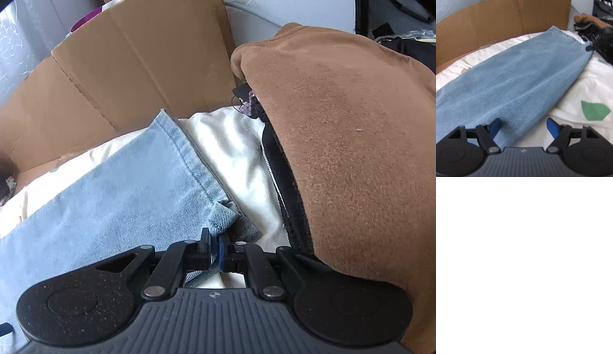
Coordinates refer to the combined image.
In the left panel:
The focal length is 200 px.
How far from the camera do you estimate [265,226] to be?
18.4 cm

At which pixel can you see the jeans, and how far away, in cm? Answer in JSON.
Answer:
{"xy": [221, 215], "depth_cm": 15.9}

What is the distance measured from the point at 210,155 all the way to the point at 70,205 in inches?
9.99

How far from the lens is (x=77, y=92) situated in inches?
9.71

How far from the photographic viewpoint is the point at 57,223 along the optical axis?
265 mm

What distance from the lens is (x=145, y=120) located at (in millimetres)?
315

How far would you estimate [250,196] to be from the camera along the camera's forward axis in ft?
0.66

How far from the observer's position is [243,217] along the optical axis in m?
0.18

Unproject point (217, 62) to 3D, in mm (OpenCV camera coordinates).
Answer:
(-3, -168, 229)

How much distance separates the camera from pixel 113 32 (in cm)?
17.0

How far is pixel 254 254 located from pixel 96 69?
1.023ft

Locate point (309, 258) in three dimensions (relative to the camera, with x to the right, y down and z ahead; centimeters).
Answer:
(3.9, 3.0, 7.9)

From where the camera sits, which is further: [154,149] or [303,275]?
[154,149]

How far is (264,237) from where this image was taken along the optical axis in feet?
0.59

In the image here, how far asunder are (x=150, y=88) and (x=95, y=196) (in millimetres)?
183

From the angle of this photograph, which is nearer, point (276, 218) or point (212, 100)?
point (276, 218)

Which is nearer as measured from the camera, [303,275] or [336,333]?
[336,333]

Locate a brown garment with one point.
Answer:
(340,149)

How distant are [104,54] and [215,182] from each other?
0.770ft
